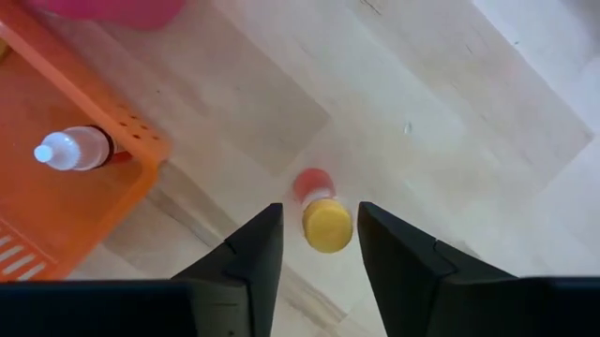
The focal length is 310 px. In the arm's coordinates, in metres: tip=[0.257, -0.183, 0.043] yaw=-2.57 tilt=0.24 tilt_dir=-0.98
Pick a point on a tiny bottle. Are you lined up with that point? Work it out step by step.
Tiny bottle: pixel (78, 149)
Where the gripper would land: (328, 219)
Gap right in the image ≈ -0.091 m
Gap up in the image ≈ 0.025 m
Image right, in the arm's axes = (cos(yaw), sin(yaw)) = (cos(-2.57), sin(-2.57)) = (-0.841, -0.541)
Image up, in the arm's axes = (-sin(yaw), cos(yaw)) = (0.541, -0.841)
Move = gap right · image right + gap up · image up = -0.091 · (-0.841, -0.541) + 0.025 · (0.541, -0.841) = (0.090, 0.028) m
Target = tip + move = (0.257, -0.183) + (0.090, 0.028) = (0.347, -0.155) m
Length of the move = √(0.090² + 0.028²) = 0.094 m
Lined up (within 0.02 m)? 0.094 ≥ 0.02, so no
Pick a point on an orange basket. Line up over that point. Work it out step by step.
Orange basket: pixel (63, 207)
Where the gripper would land: (328, 219)
Gap right in the image ≈ -0.133 m
Gap up in the image ≈ -0.007 m (measured in the arm's xy plane; from this camera angle, the point appears above the landing spot)
Image right, in the arm's axes = (cos(yaw), sin(yaw)) = (cos(-2.57), sin(-2.57)) = (-0.841, -0.541)
Image up, in the arm's axes = (-sin(yaw), cos(yaw)) = (0.541, -0.841)
Move = gap right · image right + gap up · image up = -0.133 · (-0.841, -0.541) + (-0.007) · (0.541, -0.841) = (0.108, 0.078) m
Target = tip + move = (0.257, -0.183) + (0.108, 0.078) = (0.365, -0.105) m
Length of the move = √(0.108² + 0.078²) = 0.133 m
Lined up before moving (within 0.02 m)? 0.133 ≥ 0.02, so no
